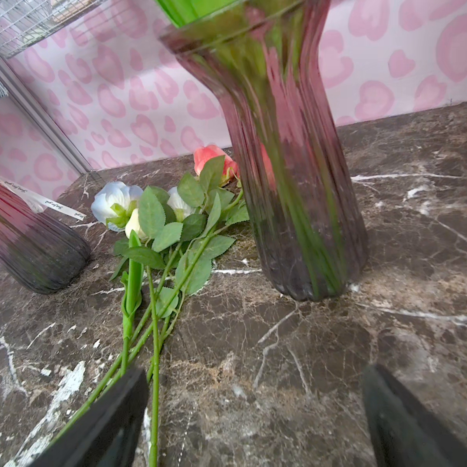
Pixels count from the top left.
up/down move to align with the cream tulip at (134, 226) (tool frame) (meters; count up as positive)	-0.068
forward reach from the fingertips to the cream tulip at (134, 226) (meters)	0.271
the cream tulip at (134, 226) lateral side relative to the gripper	left
